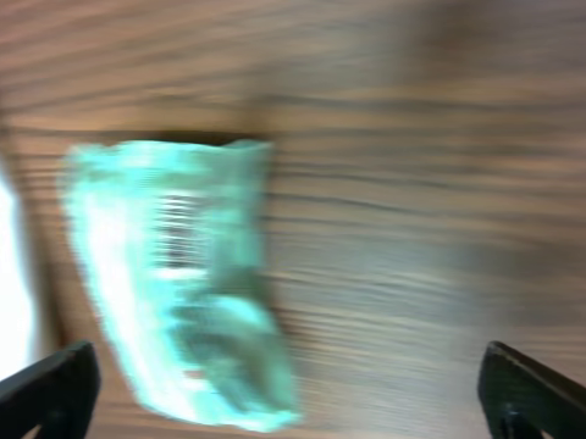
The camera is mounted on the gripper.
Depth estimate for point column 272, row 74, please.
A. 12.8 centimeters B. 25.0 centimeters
A
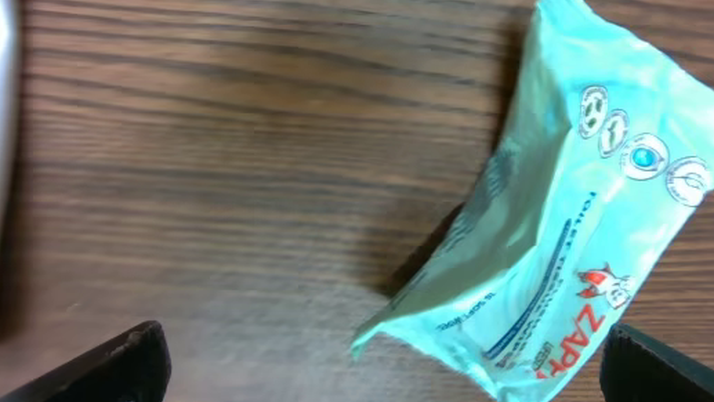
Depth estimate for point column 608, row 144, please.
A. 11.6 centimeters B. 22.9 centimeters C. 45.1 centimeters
A
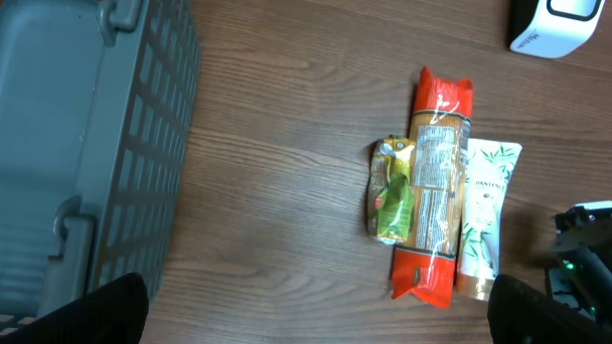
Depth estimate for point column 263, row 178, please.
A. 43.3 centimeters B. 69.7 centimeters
A
